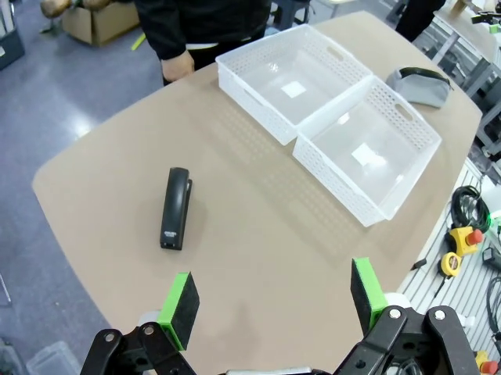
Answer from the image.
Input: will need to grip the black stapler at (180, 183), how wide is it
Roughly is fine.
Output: 4 cm
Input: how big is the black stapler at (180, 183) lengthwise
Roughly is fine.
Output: 12 cm
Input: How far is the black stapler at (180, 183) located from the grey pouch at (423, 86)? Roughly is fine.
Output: 67 cm
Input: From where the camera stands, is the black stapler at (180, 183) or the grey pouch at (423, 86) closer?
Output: The black stapler
